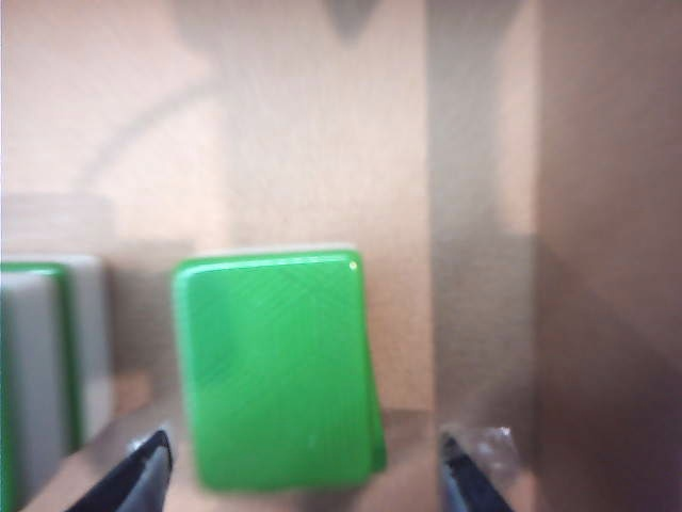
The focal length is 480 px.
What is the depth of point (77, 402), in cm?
10.2
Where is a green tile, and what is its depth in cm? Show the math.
Location: (278, 367)
Edges: (263, 252), (293, 489)
Size in pixels = √((293 - 263)² + (489 - 252)²) = 239 px
Actual size ≈ 4.0 cm
Depth = focal length × actual size / size in pixels = 480 × 4.0 / 239 = 8.0 cm
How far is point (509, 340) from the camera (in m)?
0.127
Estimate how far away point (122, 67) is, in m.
0.110
